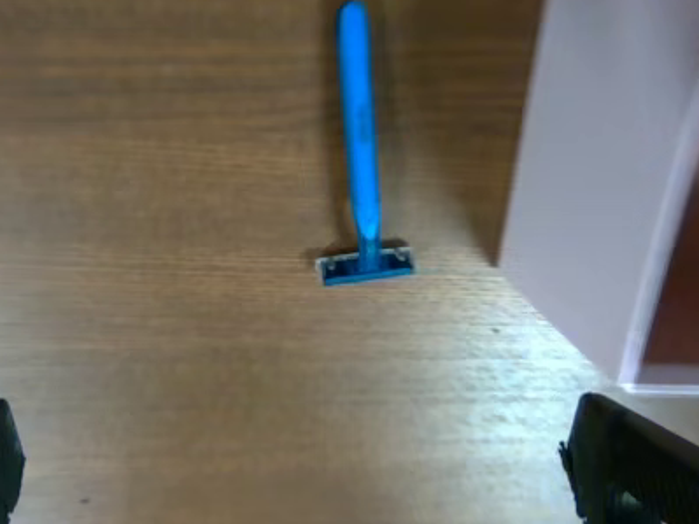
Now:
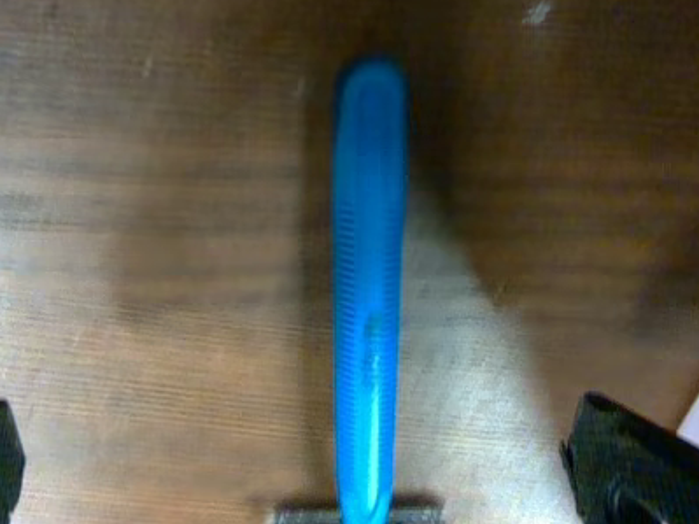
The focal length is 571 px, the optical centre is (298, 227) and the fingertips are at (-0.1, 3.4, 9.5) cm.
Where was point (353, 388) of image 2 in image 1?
[355, 145]
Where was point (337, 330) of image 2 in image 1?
[345, 121]
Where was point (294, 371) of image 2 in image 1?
[324, 165]
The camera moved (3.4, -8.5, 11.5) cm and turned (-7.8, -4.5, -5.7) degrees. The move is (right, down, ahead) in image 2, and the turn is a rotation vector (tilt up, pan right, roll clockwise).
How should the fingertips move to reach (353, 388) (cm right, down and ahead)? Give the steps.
Match in image 1: (355, 145)
Lens distortion: small
Without the rotation = (355, 145) rotated by (7.8, 4.5, 5.7) degrees = (415, 71)
Shift in y = 71 - 388 = -317 px
Pixels from centre = 71 - 227 = -156 px
Depth = (focal length * move down - pixels from centre * move ahead) / shift = (571 * (-8.5) - (-156) * 11.5) / (-317) = (-4853.5 - (-1794)) / (-317) = -3059.5 / (-317) = 9.7 cm
Right of the camera = (x - centre x) * depth / focal length = (353 - 298) * 9.7 / 571 = 0.9 cm
Down from the camera = (y - centre y) * depth / focal length = (388 - 227) * 9.7 / 571 = 2.7 cm
Offset = (right, down, depth) - fingertips = (0.9, 2.7, 9.7) - (-0.1, 3.4, 9.5) = (1.0, -0.7, 0.2) cm
Between the fingers? yes
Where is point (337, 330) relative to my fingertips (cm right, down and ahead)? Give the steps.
Match in image 1: (345, 121)
Lens distortion: small
Without the rotation = (345, 121) rotated by (7.8, 4.5, 5.7) degrees = (408, 44)
Shift in y = 44 - 330 = -286 px
Pixels from centre = 44 - 227 = -183 px
Depth = (focal length * move down - pixels from centre * move ahead) / shift = (571 * (-8.5) - (-183) * 11.5) / (-286) = (-4853.5 - (-2104.5)) / (-286) = -2749 / (-286) = 9.6 cm
Right of the camera = (x - centre x) * depth / focal length = (337 - 298) * 9.6 / 571 = 0.7 cm
Down from the camera = (y - centre y) * depth / focal length = (330 - 227) * 9.6 / 571 = 1.7 cm
Offset = (right, down, depth) - fingertips = (0.7, 1.7, 9.6) - (-0.1, 3.4, 9.5) = (0.8, -1.7, 0.1) cm
Between the fingers? maybe
